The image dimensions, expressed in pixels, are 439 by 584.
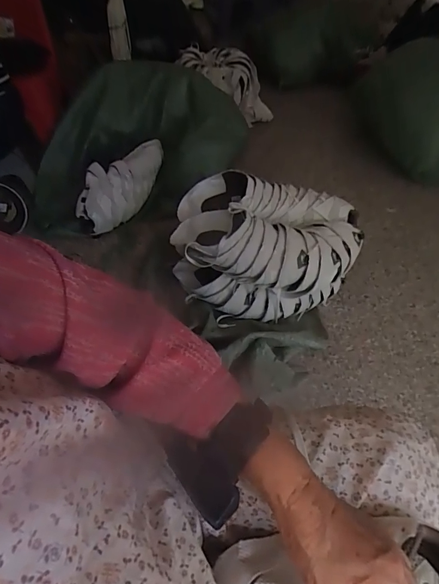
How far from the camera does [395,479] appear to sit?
367 millimetres

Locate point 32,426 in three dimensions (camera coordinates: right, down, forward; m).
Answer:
(-0.101, 0.073, 0.207)

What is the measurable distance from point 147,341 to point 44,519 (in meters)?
0.148

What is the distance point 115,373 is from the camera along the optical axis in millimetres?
338

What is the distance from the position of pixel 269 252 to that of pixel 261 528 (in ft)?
2.028

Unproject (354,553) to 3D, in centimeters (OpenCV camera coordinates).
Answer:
(9.4, 18.2, 26.6)

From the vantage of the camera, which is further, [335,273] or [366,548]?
[335,273]

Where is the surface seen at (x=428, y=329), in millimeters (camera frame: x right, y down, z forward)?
(581, 104, 1061)

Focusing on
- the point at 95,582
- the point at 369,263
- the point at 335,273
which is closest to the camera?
the point at 95,582

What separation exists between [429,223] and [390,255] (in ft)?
0.918

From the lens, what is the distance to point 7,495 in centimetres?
21.0

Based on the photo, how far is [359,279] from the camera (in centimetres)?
118.2

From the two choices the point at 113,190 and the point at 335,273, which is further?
the point at 113,190

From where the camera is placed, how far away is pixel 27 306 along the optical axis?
0.280 metres

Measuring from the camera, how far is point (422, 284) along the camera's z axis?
1187 mm

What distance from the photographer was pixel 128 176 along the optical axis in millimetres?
1289

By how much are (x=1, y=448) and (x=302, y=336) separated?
0.837 metres

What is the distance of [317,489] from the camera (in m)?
0.294

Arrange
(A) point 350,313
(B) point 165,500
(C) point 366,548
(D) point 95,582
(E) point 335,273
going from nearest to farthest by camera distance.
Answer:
(D) point 95,582
(C) point 366,548
(B) point 165,500
(E) point 335,273
(A) point 350,313

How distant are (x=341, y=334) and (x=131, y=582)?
0.894 metres

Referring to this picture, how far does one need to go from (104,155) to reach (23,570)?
1553 millimetres

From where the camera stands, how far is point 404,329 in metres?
1.053

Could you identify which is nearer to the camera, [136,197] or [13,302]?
[13,302]
